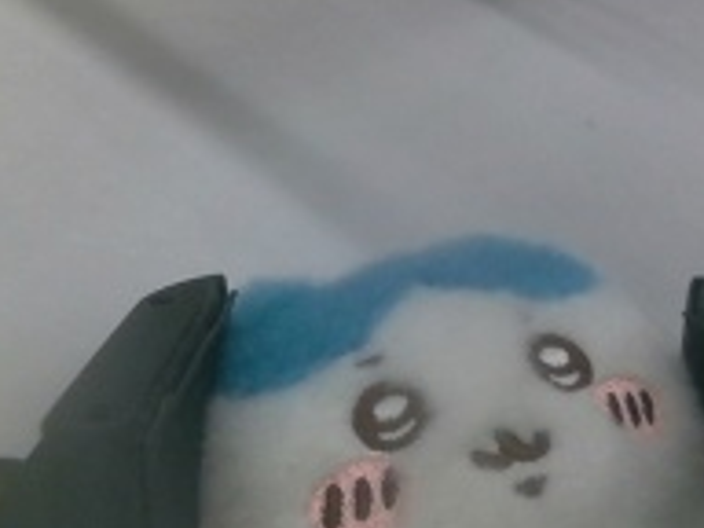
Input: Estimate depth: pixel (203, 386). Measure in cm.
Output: 7.7 cm.
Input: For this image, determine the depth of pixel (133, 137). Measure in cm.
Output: 15.9 cm.
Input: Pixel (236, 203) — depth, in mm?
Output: 149 mm.
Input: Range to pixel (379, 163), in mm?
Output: 155 mm.
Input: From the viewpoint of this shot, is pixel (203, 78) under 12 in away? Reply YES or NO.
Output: YES.
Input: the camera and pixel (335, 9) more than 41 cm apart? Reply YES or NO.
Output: NO.
